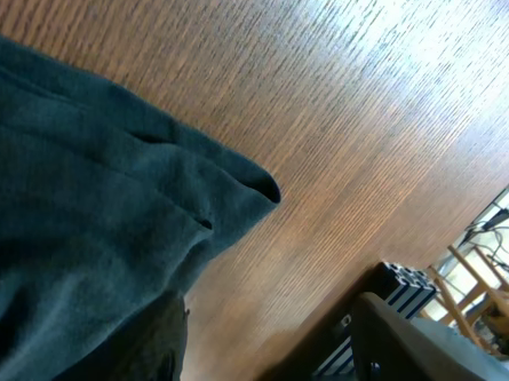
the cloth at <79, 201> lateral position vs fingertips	0.068 m to the left
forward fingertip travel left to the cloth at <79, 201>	0.045 m
